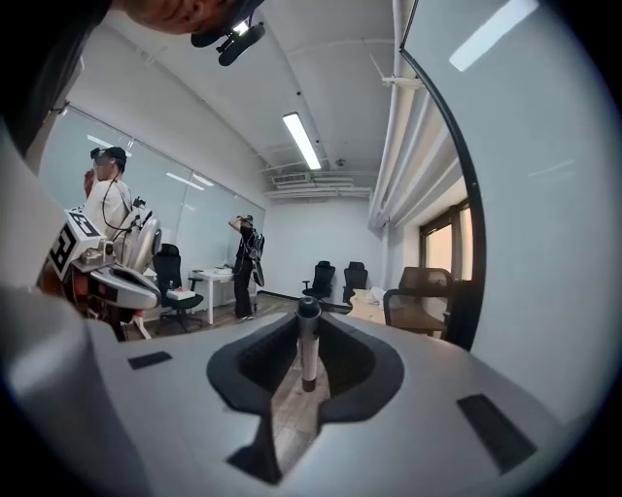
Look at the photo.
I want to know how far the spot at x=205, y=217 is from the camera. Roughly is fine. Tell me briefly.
From the viewpoint of this photo, the spot at x=205, y=217 is 228 cm away.
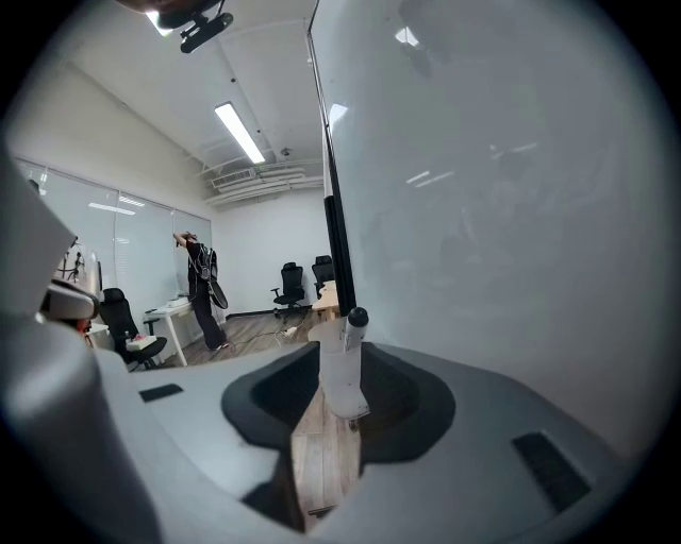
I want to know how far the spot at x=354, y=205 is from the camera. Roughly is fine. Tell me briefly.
From the viewpoint of this photo, the spot at x=354, y=205 is 18 cm away.
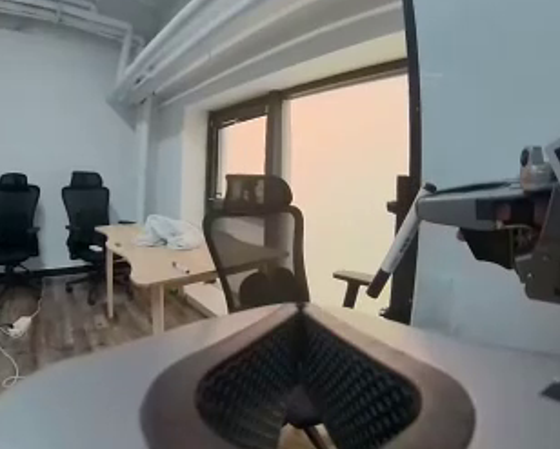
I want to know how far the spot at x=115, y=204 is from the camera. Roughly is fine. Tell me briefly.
From the viewpoint of this photo, the spot at x=115, y=204 is 289 cm away.
